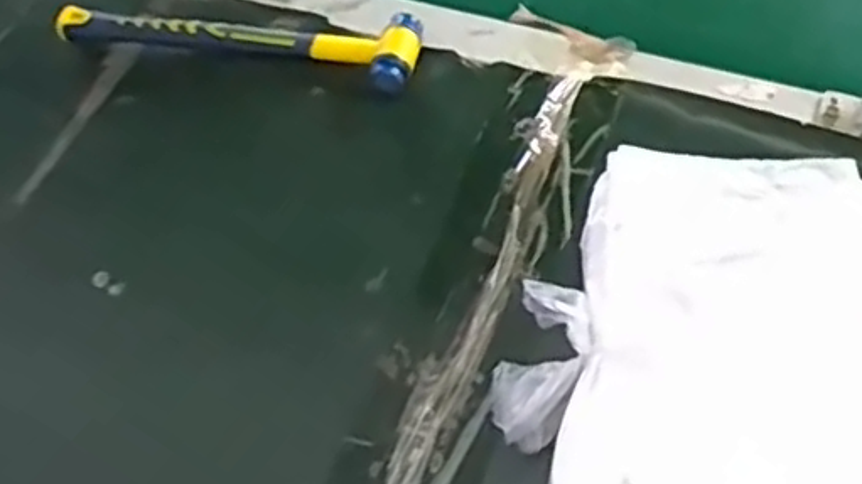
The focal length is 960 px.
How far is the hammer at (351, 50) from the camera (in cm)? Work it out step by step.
Edges: (58, 32), (423, 46)
Real span across the view ≈ 24.5 cm
Span in the image = √((423 − 58)² + (46 − 32)²) = 365 px
Distance from the camera = focal length × real span / span in the image = 960 × 24.5 / 365 = 64.4 cm
